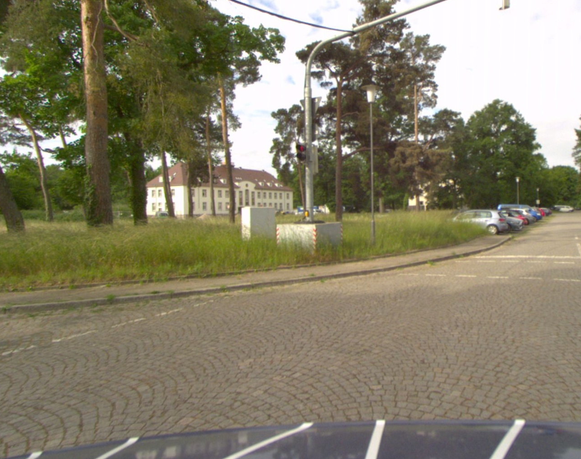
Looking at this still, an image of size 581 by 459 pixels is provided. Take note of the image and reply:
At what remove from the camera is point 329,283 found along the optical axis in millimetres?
9829

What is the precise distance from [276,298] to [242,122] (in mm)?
45018

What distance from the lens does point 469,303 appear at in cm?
700

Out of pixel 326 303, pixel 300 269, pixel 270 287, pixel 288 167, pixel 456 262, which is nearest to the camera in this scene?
pixel 326 303

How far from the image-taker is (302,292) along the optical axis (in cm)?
903

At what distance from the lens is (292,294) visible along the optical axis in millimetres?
9015

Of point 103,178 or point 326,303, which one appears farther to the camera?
point 103,178

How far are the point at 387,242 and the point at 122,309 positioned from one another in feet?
26.8

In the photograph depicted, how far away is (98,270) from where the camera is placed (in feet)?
34.2

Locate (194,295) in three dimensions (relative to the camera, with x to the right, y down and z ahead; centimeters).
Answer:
(-179, 133, 908)

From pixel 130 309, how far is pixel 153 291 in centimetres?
133

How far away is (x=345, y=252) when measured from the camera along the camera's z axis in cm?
1223

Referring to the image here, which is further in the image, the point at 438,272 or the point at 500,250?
the point at 500,250

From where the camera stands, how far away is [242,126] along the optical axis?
51.3 m

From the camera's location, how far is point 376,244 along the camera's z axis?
13.2 meters

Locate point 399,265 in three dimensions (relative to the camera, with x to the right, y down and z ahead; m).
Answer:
(3.40, 1.09, 12.18)

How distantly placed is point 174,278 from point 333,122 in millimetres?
21851

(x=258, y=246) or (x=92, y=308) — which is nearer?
(x=92, y=308)

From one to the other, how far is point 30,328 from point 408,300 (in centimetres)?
628

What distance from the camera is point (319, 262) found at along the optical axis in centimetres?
1150

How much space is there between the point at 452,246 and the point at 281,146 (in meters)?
64.0

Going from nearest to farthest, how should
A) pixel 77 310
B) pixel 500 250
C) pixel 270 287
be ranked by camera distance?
pixel 77 310 → pixel 270 287 → pixel 500 250

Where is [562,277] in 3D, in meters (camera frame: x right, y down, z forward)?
(6.59, 1.19, 8.82)
